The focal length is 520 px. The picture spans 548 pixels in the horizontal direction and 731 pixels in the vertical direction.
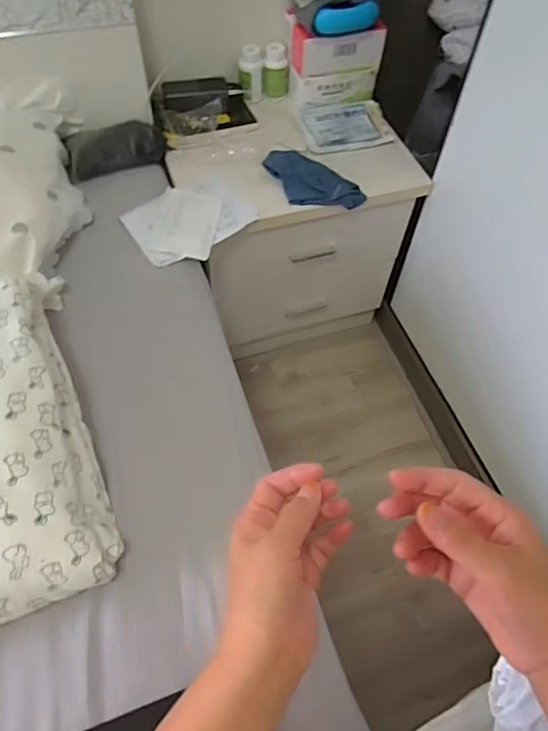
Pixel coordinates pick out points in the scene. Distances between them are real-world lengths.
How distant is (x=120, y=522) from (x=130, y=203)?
57.9 centimetres

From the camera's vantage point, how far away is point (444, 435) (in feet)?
4.006

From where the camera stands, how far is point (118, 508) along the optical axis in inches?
25.16

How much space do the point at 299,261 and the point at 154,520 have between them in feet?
2.101

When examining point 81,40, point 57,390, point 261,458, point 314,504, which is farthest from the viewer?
point 81,40

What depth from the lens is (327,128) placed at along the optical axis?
107.4 cm

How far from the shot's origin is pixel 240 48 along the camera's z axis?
42.61 inches

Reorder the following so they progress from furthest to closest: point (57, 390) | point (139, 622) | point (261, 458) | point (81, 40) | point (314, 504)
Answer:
point (81, 40) → point (261, 458) → point (57, 390) → point (139, 622) → point (314, 504)

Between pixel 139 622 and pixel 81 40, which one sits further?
pixel 81 40

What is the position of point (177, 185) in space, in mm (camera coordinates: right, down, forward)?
(-180, -335, 973)

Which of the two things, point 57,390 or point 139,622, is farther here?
point 57,390

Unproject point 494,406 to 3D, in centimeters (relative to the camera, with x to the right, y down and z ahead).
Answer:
(44.9, 8.3, 106.7)

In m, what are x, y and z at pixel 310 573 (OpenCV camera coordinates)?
(0.025, 0.145, 0.367)

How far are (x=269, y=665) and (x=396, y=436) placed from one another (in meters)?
1.025

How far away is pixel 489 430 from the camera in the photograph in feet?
3.562

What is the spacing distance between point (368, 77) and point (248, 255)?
0.471 m

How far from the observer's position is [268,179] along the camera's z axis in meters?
0.980

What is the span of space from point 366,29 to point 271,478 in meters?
0.985

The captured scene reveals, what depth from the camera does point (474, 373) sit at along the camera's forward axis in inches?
43.49

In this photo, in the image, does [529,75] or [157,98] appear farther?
[157,98]

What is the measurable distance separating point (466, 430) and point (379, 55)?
0.804 m

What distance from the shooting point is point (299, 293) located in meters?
1.177

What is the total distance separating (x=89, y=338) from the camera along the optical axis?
0.801m
